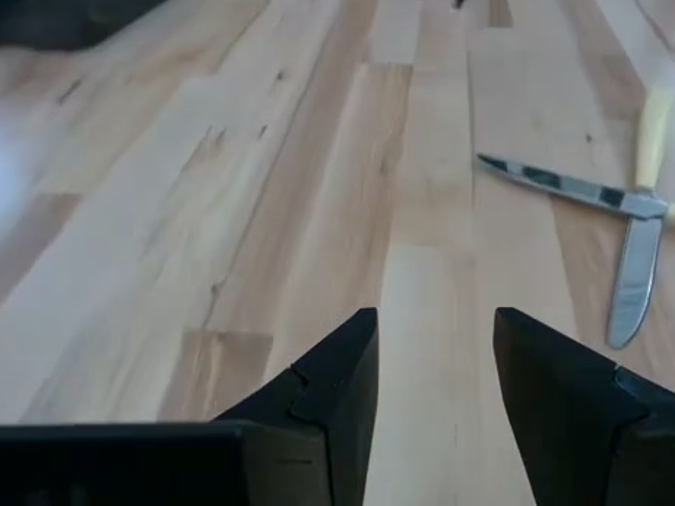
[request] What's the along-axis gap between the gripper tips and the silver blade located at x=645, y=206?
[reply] Roughly 15.1 cm.
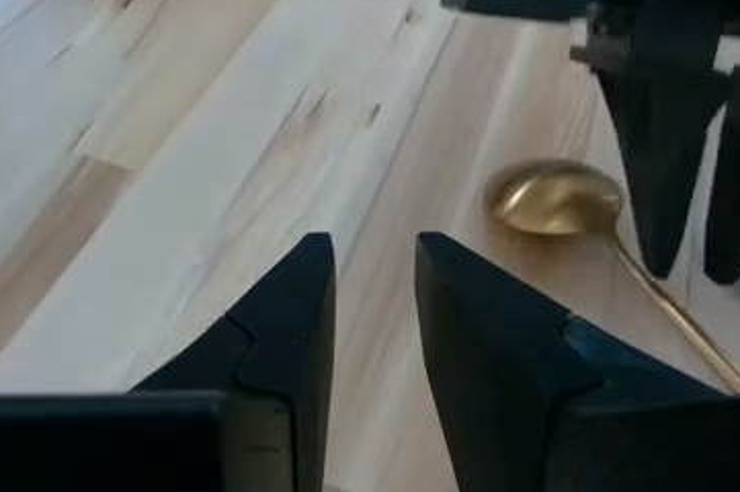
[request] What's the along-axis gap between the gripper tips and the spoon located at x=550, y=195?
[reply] Roughly 13.0 cm.
